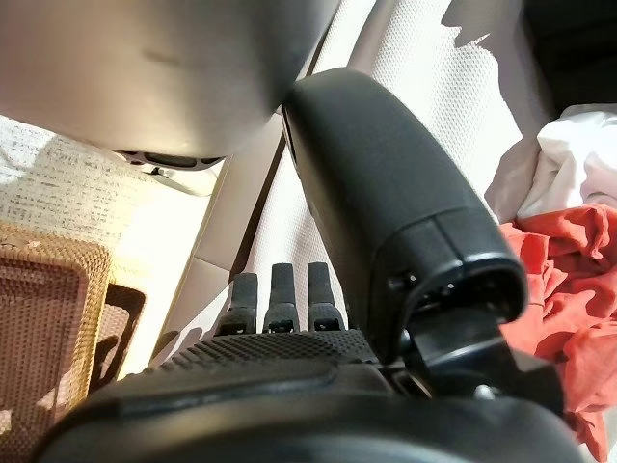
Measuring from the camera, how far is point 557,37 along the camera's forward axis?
0.24 meters

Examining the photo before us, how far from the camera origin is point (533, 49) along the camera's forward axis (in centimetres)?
25.3

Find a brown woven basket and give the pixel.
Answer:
[43, 329]

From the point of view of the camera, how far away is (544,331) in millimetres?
237

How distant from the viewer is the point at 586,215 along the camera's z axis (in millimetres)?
234

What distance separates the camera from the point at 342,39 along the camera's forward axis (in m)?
0.28

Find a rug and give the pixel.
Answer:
(67, 177)
